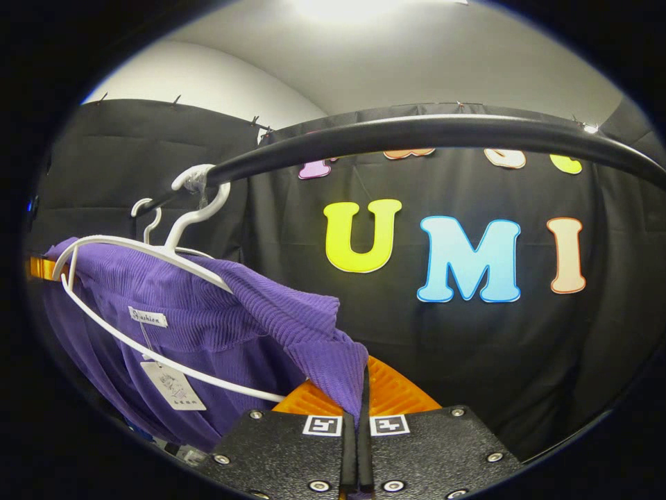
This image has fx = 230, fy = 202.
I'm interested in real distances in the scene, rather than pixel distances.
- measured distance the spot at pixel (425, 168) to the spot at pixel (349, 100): 218.6 centimeters
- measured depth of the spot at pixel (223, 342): 16.5 centimeters
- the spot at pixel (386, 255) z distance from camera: 75.9 centimeters
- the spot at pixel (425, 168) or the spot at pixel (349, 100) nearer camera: The spot at pixel (425, 168)
